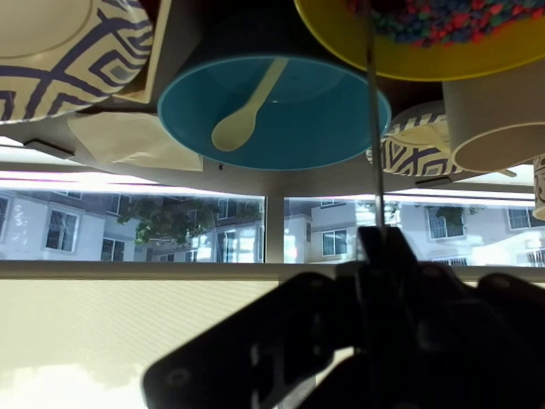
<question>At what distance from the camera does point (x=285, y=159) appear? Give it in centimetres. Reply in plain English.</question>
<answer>The camera is separated from point (x=285, y=159) by 40.1 cm.</answer>
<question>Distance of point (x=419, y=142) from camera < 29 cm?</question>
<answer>No</answer>
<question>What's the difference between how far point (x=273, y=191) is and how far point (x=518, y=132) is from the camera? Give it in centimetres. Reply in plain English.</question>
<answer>The range offset of point (x=273, y=191) beyond point (x=518, y=132) is 37.3 cm.</answer>
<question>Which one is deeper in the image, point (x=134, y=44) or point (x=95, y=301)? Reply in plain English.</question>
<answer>Out of point (x=95, y=301) and point (x=134, y=44), the one further from the camera is point (x=95, y=301).</answer>
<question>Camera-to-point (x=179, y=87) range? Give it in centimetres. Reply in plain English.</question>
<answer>The range from the camera to point (x=179, y=87) is 31.8 cm.</answer>
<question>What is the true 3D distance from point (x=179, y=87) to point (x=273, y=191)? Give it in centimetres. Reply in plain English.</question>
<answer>The straight-line distance between point (x=179, y=87) and point (x=273, y=191) is 35.7 cm.</answer>
